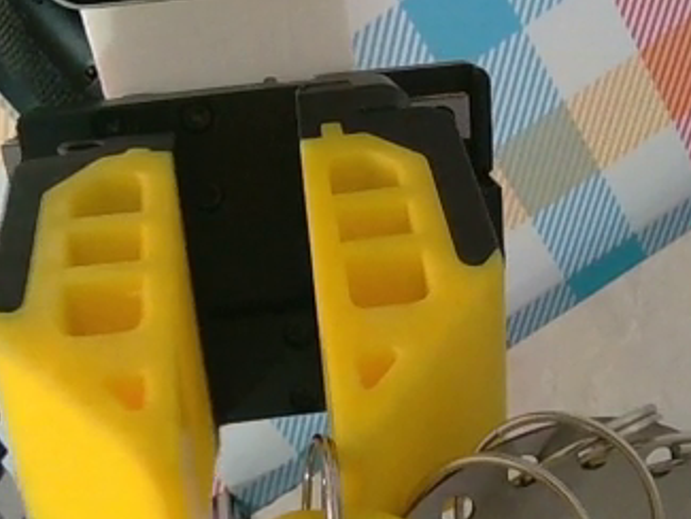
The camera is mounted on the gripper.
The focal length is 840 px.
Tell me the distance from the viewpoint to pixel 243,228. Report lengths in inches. 6.3
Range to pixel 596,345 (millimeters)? 775
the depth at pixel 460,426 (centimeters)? 10.6
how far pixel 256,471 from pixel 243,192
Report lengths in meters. 0.815
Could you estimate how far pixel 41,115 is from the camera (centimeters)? 15.3
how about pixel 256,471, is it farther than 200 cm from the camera No
